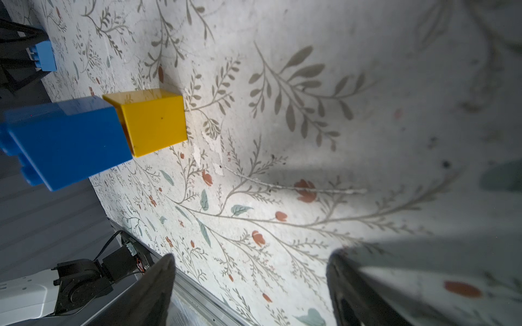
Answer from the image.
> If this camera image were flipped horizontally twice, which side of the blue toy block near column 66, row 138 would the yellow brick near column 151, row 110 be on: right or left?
right
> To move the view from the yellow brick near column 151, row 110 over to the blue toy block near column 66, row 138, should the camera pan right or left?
left
